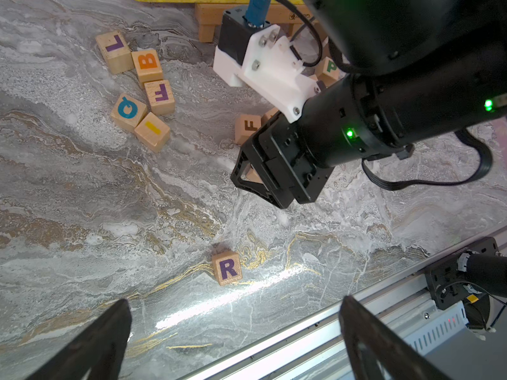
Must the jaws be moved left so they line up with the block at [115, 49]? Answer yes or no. Yes
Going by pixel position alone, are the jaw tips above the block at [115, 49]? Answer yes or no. No
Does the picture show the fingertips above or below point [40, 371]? Above
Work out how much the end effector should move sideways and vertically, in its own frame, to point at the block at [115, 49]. Left by 5.6 inches, up by 4.3 inches
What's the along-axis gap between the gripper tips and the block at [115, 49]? 9.1 inches
